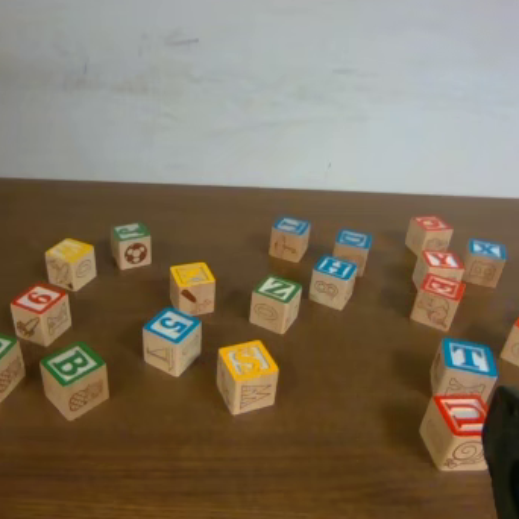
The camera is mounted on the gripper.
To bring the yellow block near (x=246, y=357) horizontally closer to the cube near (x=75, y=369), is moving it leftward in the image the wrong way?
No.
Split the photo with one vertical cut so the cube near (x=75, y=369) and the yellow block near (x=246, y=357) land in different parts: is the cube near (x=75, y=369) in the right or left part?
Left.
